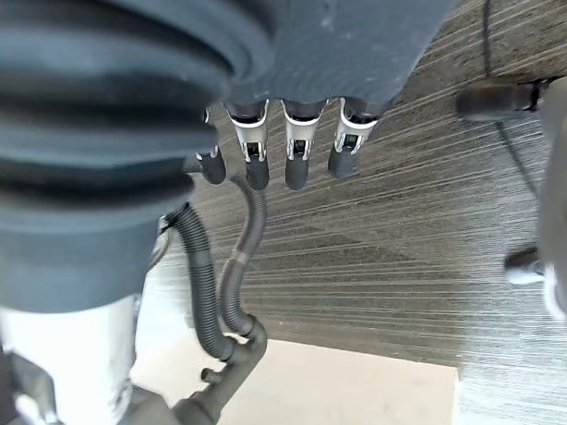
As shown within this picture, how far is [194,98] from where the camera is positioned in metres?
0.062

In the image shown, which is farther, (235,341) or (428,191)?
(428,191)

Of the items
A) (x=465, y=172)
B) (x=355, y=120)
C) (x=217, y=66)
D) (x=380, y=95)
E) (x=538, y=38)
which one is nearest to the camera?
(x=217, y=66)

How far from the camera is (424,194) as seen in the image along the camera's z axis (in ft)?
2.167

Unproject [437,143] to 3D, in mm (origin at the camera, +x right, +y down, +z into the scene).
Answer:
(309, -137, 610)

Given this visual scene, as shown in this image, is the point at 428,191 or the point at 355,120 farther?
the point at 428,191

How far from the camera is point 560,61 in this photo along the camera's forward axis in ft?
1.557

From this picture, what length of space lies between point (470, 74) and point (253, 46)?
618 millimetres

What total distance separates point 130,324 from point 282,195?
0.786 m

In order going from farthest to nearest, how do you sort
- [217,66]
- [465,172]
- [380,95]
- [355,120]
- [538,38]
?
[465,172] → [538,38] → [355,120] → [380,95] → [217,66]

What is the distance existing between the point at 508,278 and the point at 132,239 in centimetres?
79.0

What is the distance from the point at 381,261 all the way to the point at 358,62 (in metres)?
0.755

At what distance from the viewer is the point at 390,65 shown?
8.9cm

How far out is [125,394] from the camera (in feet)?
0.344

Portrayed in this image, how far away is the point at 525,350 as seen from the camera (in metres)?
0.682

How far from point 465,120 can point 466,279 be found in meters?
0.358

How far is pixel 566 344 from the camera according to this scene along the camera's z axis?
631mm

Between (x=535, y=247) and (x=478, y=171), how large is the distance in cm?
18.8

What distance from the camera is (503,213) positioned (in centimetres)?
59.8

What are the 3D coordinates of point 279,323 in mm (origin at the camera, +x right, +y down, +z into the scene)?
(-17, 430, 1099)

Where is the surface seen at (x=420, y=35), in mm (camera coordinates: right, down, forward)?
(35, -45, 79)

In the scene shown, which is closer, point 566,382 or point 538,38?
point 538,38

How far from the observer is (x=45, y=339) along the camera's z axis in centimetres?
6.6
